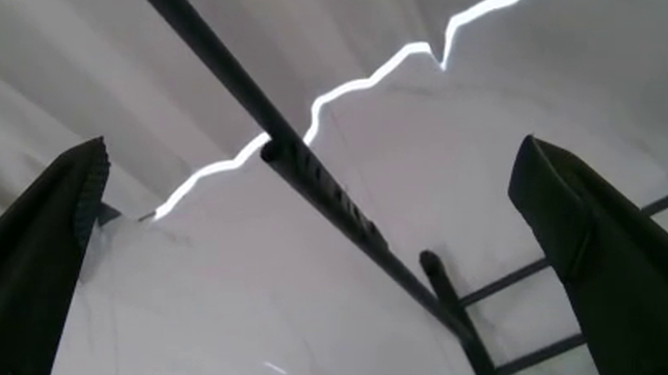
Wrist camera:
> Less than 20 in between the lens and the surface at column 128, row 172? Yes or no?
No
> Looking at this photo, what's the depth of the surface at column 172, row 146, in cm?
Roughly 146.9 cm
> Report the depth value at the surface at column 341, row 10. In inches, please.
Roughly 51.4 in
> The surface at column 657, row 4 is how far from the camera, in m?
Roughly 1.271 m
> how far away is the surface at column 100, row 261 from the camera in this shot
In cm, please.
Roughly 158.0 cm
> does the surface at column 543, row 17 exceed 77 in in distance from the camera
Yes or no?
No
